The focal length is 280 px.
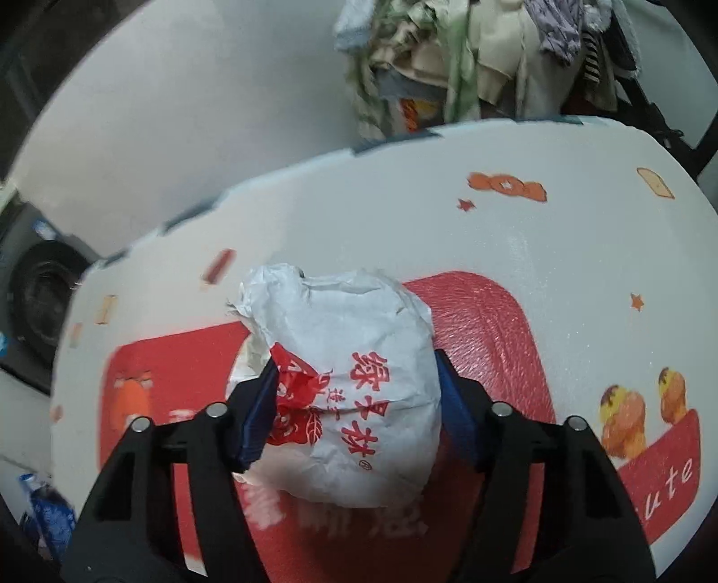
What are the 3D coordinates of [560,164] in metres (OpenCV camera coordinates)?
(0.169, -0.103, 0.170)

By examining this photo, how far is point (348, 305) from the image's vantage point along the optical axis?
113 millimetres

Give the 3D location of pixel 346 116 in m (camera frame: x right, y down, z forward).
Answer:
(-0.044, -0.574, 0.805)

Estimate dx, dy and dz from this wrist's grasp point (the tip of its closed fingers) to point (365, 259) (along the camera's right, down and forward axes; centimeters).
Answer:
(0.3, -5.4, 4.3)

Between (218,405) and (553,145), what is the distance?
0.990ft

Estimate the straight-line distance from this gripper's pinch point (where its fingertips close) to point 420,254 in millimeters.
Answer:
74

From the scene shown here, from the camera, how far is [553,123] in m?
0.20

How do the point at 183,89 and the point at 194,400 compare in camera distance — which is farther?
the point at 183,89

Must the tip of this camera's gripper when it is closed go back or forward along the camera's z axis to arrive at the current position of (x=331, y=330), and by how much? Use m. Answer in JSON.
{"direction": "back", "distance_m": 0.022}

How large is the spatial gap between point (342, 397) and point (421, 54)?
560 millimetres

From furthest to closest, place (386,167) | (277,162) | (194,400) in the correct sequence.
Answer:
1. (277,162)
2. (386,167)
3. (194,400)

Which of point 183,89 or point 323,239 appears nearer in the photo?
point 323,239

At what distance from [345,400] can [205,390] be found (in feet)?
0.39

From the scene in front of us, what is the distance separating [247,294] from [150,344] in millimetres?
155

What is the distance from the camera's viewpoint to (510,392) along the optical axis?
109 millimetres

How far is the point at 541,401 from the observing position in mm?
102

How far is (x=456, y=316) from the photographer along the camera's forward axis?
137 mm

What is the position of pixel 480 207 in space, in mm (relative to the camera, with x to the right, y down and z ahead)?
(82, -54, 169)

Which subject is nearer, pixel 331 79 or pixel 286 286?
pixel 286 286

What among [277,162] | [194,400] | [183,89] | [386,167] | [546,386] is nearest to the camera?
[546,386]

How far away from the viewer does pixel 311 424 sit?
9.3cm

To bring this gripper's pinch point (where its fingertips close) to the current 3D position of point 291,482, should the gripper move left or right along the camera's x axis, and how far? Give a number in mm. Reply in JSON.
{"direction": "left", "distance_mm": 29}

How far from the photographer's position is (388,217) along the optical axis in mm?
185

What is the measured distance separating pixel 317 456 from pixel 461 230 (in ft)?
0.48

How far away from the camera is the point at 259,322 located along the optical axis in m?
0.11

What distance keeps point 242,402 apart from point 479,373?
0.340ft

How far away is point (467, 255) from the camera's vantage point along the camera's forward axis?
0.502 feet
